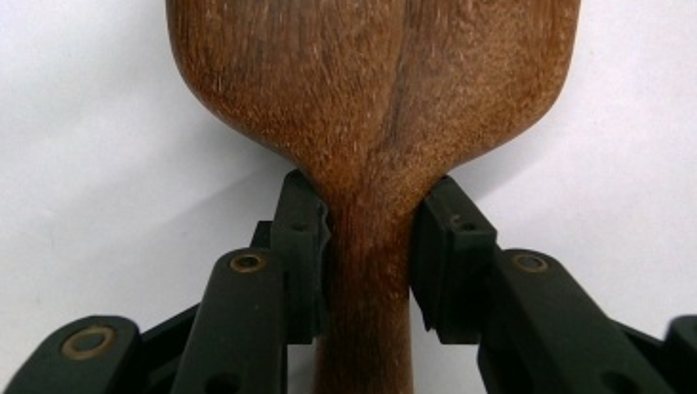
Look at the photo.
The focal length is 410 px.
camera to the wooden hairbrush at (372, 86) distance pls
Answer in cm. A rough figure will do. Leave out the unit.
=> 7
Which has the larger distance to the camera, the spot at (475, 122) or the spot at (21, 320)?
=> spot at (21, 320)
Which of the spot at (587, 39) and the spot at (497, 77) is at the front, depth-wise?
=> spot at (497, 77)
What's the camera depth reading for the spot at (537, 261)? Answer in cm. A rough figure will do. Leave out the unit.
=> 7
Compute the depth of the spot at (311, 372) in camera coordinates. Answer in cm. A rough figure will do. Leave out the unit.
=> 11
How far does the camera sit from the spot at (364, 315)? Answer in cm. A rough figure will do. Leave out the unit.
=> 8
